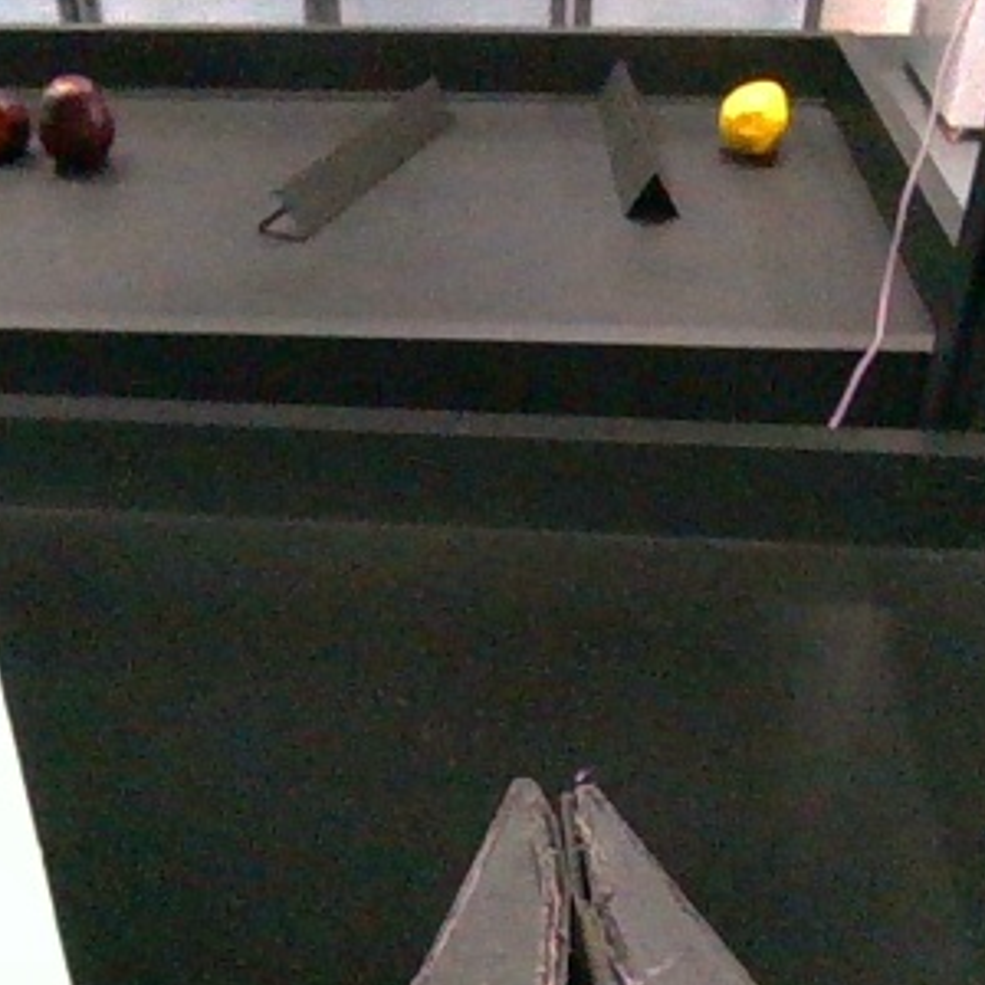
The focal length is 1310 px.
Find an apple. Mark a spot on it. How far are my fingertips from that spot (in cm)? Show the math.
Where the fingertips would meet: at (549, 831), depth ≈ 10.0 cm
Apple: at (77, 126), depth ≈ 125.1 cm
Ahead = object depth - fingertip depth = 125.1 - 10.0 = 115.1 cm
Right of the fingertips ≈ -36.3 cm
Down from the fingertips ≈ -41.7 cm
Distance = √(ahead² + right² + down²) = √(115.1² + (-36.3)² + (-41.7)²) = 127.7 cm
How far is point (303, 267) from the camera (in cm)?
109.9
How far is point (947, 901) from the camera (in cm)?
58.7
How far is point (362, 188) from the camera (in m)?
1.232
